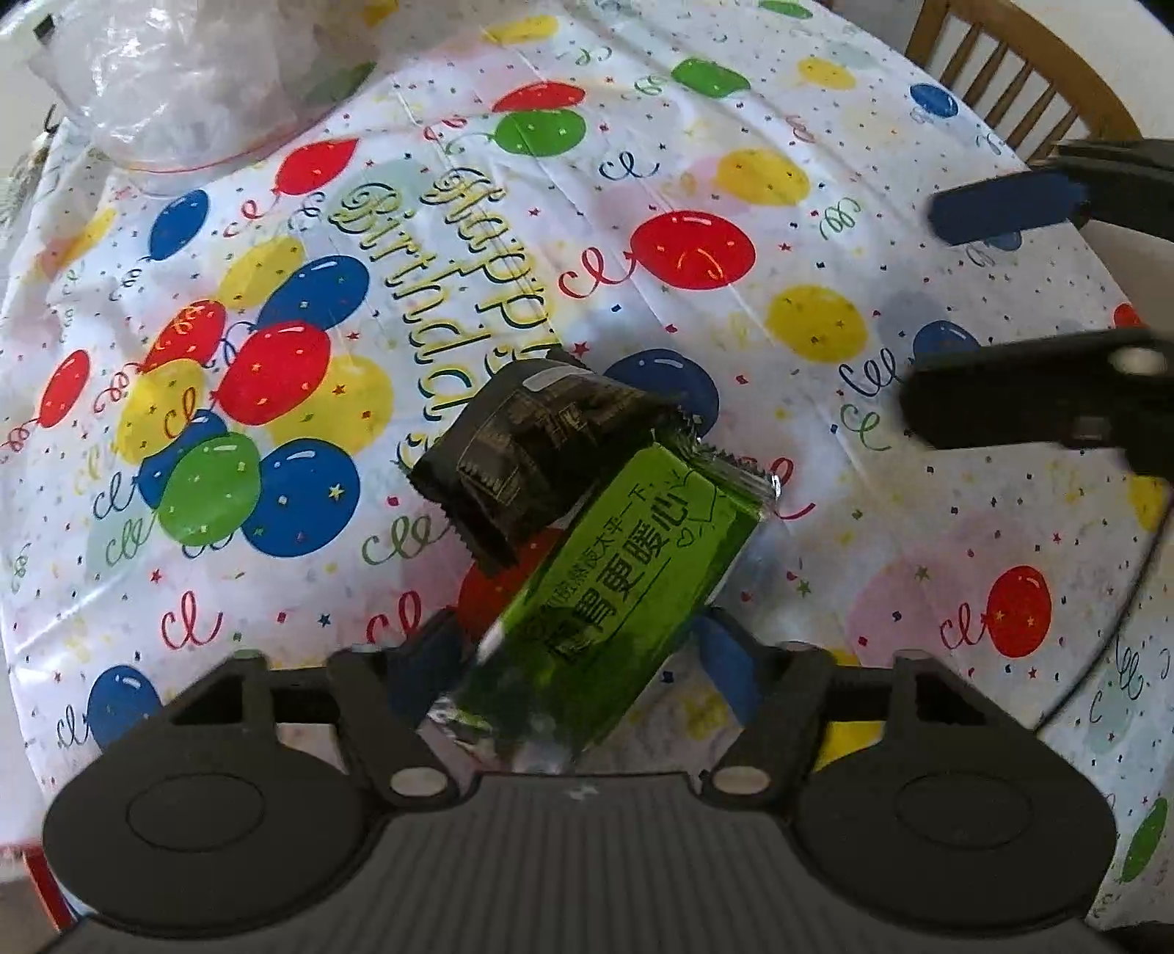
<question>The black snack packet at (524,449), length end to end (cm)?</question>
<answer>6.0cm</answer>
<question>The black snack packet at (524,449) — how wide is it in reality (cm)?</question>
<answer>4.2cm</answer>
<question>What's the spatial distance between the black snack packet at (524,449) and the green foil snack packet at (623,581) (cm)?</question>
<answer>4.4cm</answer>
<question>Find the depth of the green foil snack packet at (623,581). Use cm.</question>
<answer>14.5cm</answer>
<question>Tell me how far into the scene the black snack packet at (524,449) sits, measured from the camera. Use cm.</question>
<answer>13.9cm</answer>
